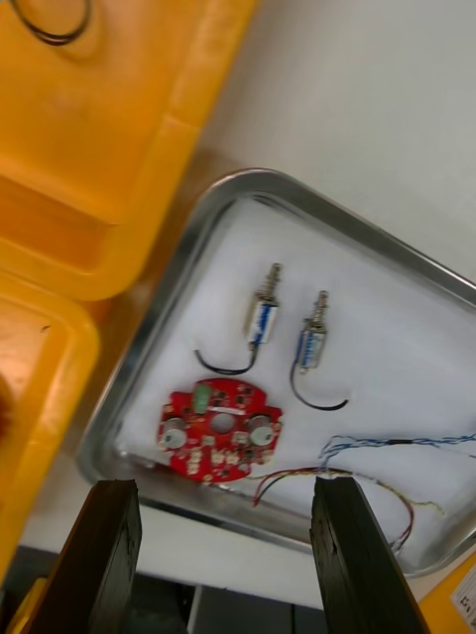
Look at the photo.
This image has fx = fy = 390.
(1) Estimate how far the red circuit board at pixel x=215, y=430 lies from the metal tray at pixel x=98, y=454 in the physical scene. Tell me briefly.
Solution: Around 8.7 cm, point to point.
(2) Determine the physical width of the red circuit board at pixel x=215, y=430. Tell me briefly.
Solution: Probably around 9.1 cm.
